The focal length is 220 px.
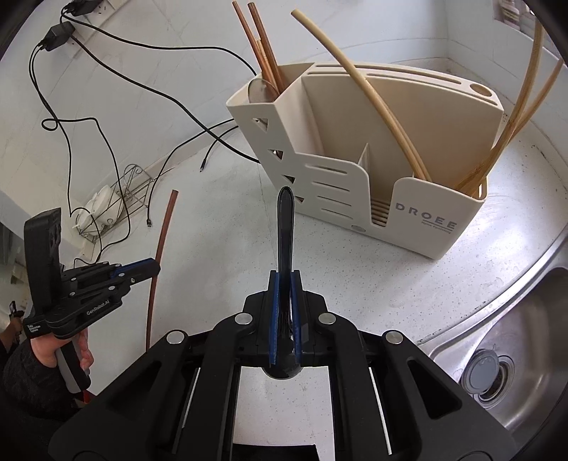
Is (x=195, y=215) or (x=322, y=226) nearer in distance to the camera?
(x=322, y=226)

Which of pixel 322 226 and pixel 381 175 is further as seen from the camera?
pixel 322 226

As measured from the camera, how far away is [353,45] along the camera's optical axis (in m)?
0.32

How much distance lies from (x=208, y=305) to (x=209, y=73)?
16.14 inches

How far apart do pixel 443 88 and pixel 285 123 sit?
118mm

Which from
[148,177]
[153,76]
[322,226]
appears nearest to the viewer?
[322,226]

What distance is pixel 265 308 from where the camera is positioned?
0.290 feet

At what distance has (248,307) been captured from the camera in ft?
0.29

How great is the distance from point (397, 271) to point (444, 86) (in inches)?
7.30

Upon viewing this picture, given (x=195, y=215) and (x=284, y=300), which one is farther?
(x=195, y=215)

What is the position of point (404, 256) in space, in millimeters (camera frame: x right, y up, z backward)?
(136, -36, -213)

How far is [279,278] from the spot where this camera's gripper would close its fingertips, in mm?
18

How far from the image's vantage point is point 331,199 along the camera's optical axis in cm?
20.9

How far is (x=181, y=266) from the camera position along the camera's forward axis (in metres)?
0.32

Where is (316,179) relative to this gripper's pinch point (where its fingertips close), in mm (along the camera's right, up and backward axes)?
(29, 77, -63)

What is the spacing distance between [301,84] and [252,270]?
21.7 centimetres

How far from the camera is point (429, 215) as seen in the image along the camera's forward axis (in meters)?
0.14

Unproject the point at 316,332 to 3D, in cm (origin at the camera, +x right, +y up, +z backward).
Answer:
(1.3, -4.2, -7.5)

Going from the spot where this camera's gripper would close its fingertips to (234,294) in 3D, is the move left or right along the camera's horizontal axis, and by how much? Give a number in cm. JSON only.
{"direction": "left", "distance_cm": 6.3}

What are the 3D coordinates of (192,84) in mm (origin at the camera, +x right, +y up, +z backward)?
(-179, 277, -344)

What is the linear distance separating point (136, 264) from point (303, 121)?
216mm

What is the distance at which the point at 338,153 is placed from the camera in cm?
20.6

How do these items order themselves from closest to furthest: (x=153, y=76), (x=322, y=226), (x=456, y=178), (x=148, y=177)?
(x=456, y=178) < (x=322, y=226) < (x=153, y=76) < (x=148, y=177)

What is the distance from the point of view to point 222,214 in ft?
1.11

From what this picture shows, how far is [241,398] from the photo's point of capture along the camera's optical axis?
0.19 metres

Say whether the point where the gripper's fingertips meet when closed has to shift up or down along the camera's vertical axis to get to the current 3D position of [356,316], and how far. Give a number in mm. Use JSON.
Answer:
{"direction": "down", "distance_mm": 60}

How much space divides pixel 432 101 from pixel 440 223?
0.311 feet
